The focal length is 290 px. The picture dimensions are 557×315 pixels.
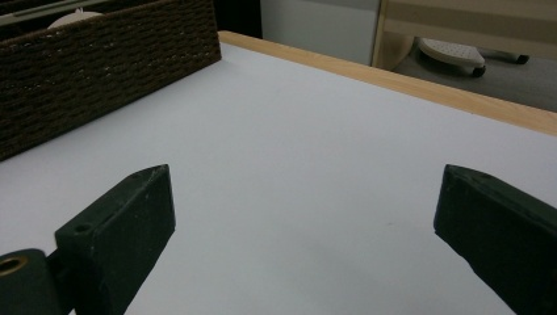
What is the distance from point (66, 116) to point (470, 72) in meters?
1.932

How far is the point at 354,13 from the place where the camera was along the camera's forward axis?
54.86 inches

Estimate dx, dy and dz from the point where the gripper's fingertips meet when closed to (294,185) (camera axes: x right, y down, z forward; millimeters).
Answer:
(8, 23, 180)

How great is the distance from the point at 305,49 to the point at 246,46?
1166mm

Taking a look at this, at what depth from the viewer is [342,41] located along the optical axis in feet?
4.965

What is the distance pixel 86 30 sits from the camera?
35.9 cm

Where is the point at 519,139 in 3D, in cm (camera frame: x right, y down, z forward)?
(27.2, -2.0, 31.9)

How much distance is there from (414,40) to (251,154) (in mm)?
1904

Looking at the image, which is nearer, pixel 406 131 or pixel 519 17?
pixel 406 131

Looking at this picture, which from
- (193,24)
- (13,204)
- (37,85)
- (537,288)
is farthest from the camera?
(193,24)

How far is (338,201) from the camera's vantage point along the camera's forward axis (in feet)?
0.897

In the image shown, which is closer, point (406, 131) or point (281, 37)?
point (406, 131)

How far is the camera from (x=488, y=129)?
0.337 meters

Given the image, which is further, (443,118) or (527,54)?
(527,54)

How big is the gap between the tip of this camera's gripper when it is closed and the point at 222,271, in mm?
154

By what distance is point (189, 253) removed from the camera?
0.242 m

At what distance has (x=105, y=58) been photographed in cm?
38.8

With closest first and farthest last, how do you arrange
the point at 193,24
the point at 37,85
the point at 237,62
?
the point at 37,85, the point at 193,24, the point at 237,62

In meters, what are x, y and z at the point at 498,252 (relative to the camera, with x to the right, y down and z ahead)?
(0.055, 0.024, 0.071)

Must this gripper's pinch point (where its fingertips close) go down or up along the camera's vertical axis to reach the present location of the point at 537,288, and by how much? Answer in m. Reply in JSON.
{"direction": "down", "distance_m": 0.022}

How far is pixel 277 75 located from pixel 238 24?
1.008 meters

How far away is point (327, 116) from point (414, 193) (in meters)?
0.152

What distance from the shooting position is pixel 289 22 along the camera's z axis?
1.649 metres

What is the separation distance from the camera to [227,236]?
253mm

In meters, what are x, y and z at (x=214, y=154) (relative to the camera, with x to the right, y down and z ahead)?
(-0.074, -0.003, 0.336)

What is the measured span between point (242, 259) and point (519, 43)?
138.4cm

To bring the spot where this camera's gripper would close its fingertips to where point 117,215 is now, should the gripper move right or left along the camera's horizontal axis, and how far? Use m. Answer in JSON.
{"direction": "left", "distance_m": 0.045}
